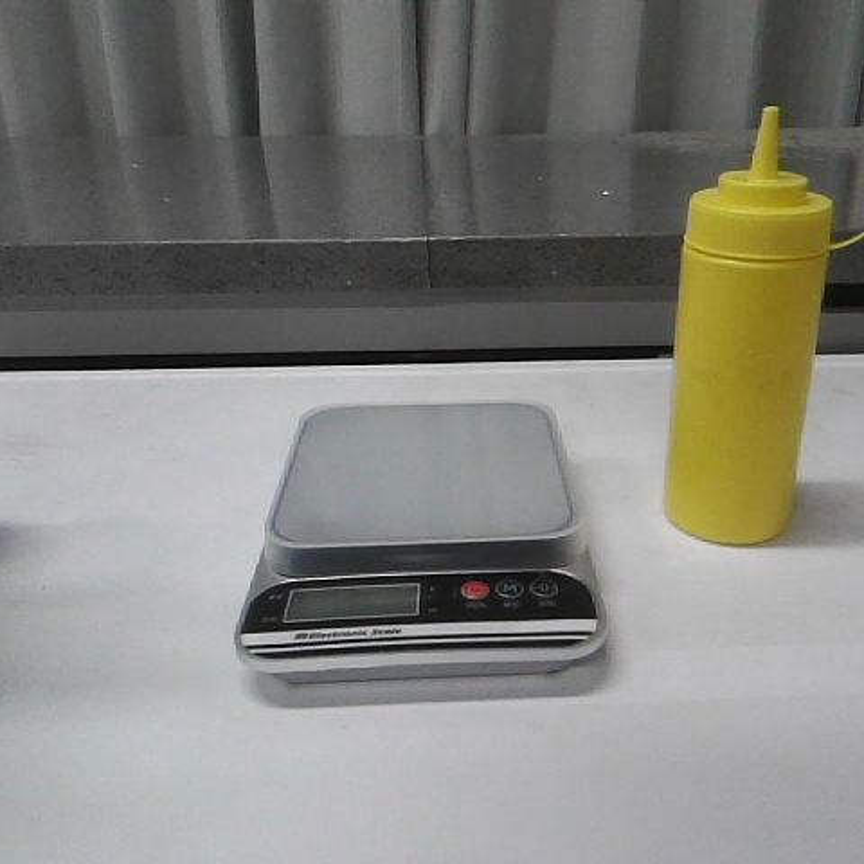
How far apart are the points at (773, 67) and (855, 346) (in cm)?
70.3
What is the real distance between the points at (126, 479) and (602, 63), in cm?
95.0
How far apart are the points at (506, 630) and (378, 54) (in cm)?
101.4
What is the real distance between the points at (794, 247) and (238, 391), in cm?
38.9
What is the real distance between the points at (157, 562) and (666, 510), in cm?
25.4
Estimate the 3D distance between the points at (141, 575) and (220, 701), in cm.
10.4
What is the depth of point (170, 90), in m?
1.237
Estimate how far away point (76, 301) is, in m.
0.658
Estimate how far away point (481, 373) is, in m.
0.643
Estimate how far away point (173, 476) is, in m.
0.507
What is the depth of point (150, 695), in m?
0.342
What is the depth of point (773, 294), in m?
0.383
